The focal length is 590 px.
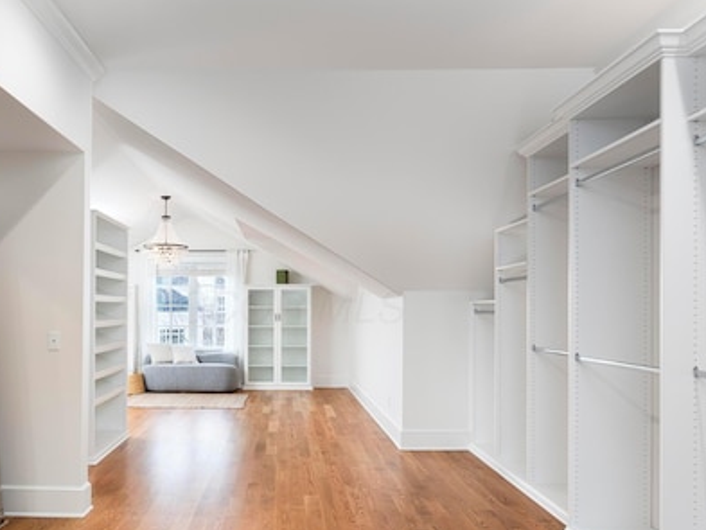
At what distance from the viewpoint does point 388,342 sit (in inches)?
231

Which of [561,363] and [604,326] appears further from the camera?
[561,363]

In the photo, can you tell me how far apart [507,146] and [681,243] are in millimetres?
1845

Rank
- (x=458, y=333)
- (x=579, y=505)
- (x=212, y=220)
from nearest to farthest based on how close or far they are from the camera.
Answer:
1. (x=579, y=505)
2. (x=458, y=333)
3. (x=212, y=220)

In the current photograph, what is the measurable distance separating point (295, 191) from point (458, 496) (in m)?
2.32

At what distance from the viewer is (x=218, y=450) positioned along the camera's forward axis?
483 cm

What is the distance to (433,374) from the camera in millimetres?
5050

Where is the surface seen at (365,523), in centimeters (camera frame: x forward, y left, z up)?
(320, -7, -142)

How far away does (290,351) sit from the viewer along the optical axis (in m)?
8.95

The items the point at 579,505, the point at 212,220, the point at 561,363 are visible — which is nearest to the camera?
the point at 579,505

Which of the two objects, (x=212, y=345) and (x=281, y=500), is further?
(x=212, y=345)

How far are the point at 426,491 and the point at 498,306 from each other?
1.46m

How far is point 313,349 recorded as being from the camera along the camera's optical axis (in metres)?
9.15

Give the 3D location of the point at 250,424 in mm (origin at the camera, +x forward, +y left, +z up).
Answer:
(5933, 1057, -1647)

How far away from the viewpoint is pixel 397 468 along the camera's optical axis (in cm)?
439

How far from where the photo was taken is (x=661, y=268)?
248cm

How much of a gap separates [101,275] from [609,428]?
399cm

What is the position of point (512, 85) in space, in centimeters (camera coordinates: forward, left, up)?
(390, -97, 110)

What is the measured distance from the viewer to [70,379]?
3.17m

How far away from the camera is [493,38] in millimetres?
3318

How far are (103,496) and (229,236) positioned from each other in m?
6.08

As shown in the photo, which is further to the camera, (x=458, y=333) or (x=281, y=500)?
(x=458, y=333)

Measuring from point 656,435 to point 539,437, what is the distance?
85 centimetres
